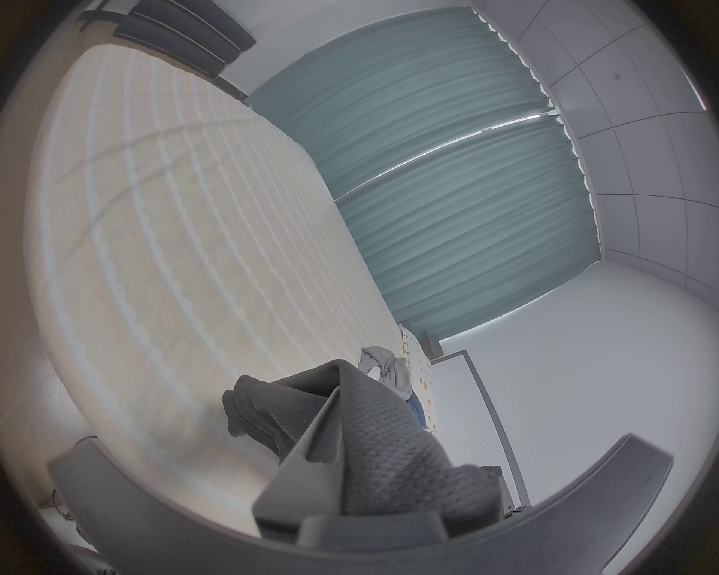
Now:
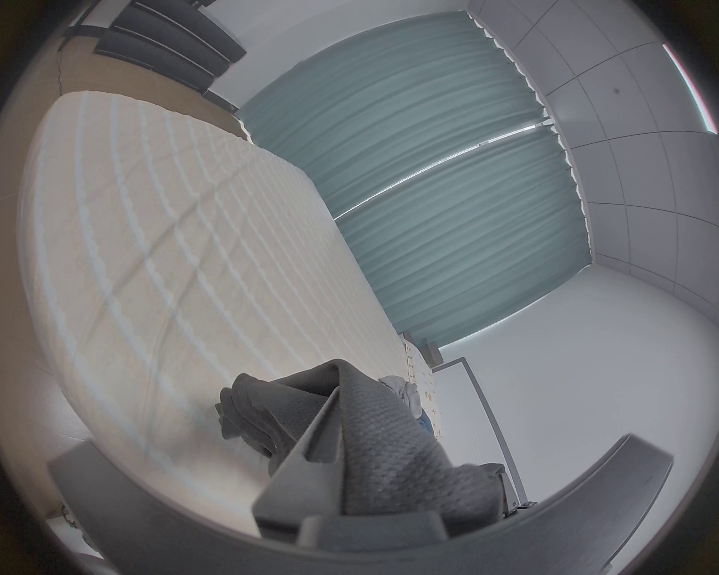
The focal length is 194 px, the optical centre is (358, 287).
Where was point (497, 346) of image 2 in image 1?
[501, 339]
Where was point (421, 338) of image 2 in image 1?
[421, 329]
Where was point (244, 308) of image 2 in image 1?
[204, 214]
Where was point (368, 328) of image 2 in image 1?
[357, 298]
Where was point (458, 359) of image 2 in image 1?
[459, 351]
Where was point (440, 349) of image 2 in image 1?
[441, 342]
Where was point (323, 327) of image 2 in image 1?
[297, 270]
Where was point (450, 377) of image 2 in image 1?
[450, 369]
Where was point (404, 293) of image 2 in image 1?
[404, 279]
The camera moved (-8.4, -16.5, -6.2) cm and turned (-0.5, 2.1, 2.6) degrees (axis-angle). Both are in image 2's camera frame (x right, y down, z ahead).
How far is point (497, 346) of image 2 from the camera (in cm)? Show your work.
In image 1: (501, 339)
Lens distortion: too large to triangulate
Depth ≈ 153.5 cm
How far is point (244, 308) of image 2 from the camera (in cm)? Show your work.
In image 1: (204, 214)
Lens distortion: too large to triangulate
Depth ≈ 34.1 cm
